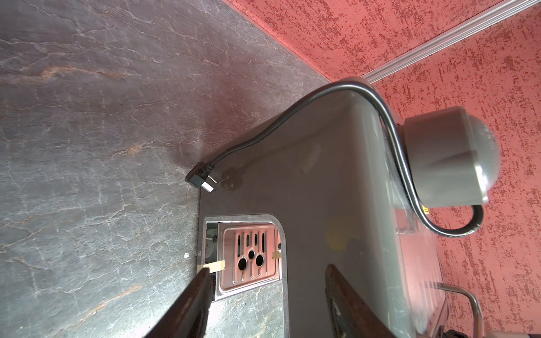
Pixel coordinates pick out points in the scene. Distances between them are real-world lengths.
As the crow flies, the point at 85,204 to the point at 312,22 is 24.7 inches.
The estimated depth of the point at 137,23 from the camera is 11.7 inches.
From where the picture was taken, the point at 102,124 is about 9.7 inches away.
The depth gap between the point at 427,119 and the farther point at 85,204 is 3.0 inches.
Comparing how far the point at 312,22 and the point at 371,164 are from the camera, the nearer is the point at 371,164.
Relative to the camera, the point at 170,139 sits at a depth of 11.8 inches.
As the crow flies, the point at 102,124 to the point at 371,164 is 12.2 inches.
